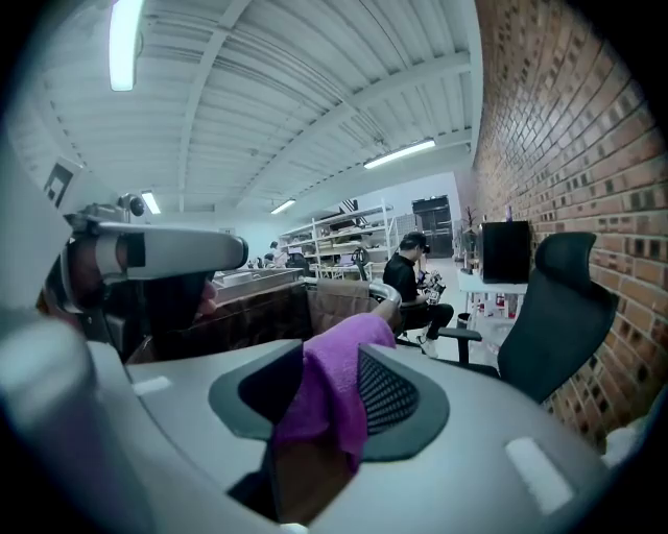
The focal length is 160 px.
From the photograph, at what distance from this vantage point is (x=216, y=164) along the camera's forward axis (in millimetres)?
2321

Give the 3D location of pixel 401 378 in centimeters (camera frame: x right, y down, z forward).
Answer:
(3.0, 5.7, 5.7)

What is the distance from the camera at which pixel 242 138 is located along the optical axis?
200.7 centimetres

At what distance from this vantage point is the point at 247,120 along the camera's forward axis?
170.8cm

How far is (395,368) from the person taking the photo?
0.06 m

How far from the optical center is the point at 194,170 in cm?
218.6

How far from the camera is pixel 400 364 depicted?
0.218ft

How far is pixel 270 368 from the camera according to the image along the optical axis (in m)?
0.06

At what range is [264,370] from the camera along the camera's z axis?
6.0 cm

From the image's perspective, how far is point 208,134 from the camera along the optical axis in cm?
161.3
